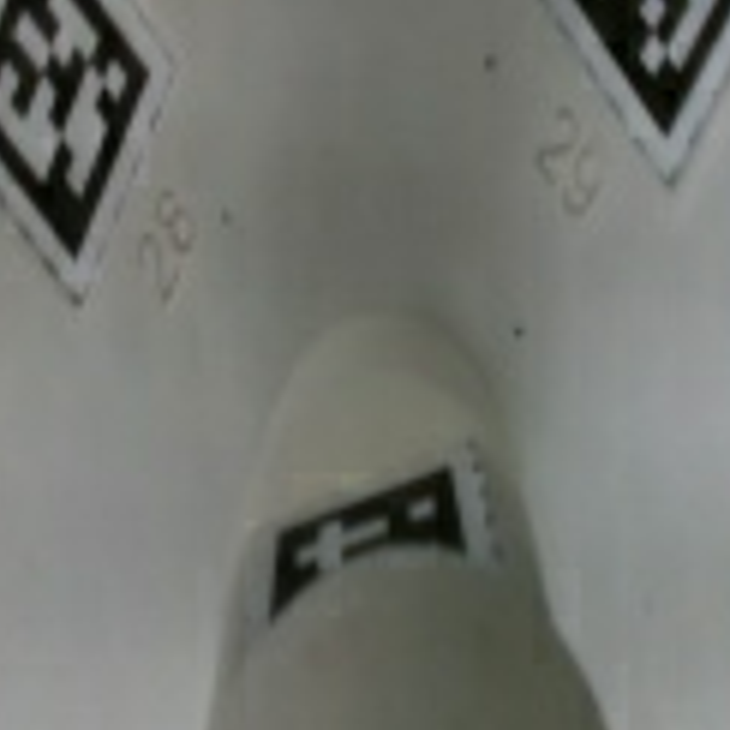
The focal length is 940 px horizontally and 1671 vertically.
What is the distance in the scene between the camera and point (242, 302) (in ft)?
0.468

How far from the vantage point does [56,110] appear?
0.462ft

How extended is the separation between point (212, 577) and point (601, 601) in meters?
0.060

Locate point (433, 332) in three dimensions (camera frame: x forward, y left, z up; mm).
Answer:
(141, -10, 3)

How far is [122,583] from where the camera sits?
0.149 meters

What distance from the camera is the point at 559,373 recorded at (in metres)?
0.142

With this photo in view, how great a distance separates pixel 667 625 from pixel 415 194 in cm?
5.3

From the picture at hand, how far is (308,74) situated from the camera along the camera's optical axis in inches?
5.46

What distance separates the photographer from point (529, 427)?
0.468 ft

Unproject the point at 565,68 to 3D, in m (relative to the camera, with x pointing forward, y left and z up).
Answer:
(0.137, -0.029, 0.024)

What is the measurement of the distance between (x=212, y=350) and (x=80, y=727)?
42mm

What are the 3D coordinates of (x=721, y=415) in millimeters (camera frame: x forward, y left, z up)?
(141, -53, -4)

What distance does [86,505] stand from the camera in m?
0.147

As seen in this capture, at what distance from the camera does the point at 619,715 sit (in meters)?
0.146

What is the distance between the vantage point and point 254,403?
14.4 centimetres

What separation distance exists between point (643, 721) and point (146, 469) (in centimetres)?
8.0

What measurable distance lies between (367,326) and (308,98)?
0.068 ft
